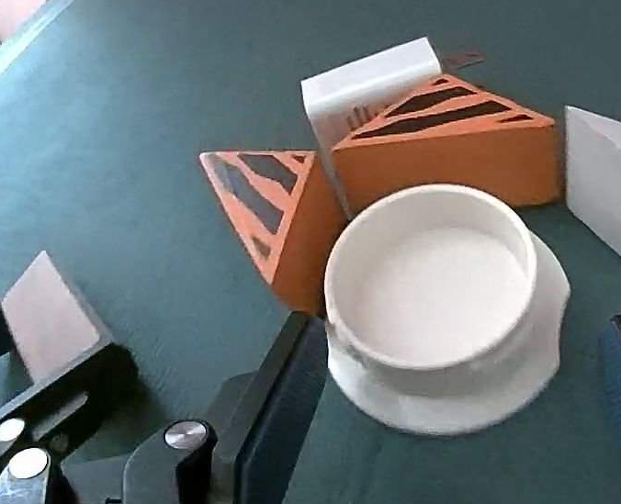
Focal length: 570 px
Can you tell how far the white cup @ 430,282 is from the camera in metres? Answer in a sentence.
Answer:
The white cup @ 430,282 lies at roughly 0.136 m from the camera.
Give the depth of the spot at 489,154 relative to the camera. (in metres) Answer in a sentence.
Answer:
From the viewpoint of this photo, the spot at 489,154 is 0.140 m away.
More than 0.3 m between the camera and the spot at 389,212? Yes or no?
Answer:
No
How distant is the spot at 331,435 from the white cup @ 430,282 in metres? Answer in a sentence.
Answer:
The real-world distance between the white cup @ 430,282 and the spot at 331,435 is approximately 0.047 m.
